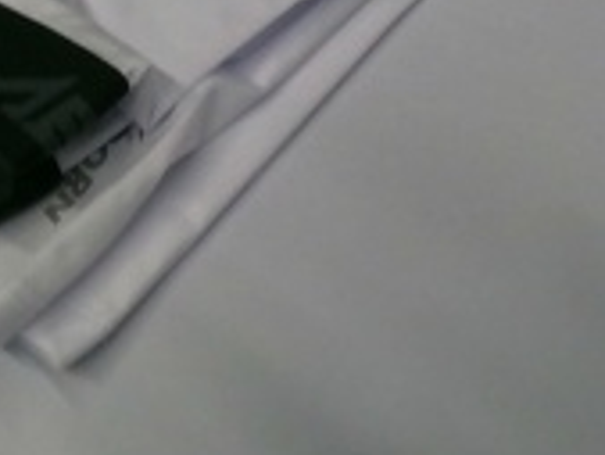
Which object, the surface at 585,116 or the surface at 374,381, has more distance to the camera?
surface at 585,116
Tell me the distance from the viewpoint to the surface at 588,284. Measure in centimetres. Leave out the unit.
16.9
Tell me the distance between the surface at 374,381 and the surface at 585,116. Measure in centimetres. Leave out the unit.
8.5
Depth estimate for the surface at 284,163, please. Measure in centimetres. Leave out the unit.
20.1
